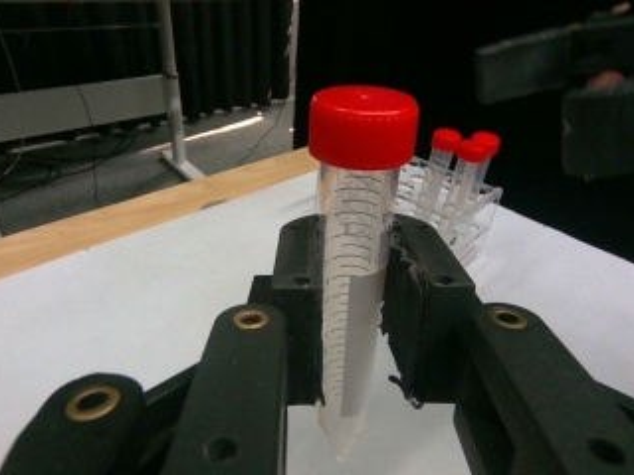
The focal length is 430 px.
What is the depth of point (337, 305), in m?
0.093
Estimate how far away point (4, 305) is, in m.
0.324
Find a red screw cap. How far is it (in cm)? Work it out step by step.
Pixel: (363, 115)
Opposite edges: (310, 127), (417, 127)
Size in pixels = 417 - 310 = 107 px
Physical size ~ 1.9 cm
Depth = focal length * physical size / size in pixels = 430 * 1.9 / 107 = 7.6 cm
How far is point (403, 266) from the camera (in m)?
0.086
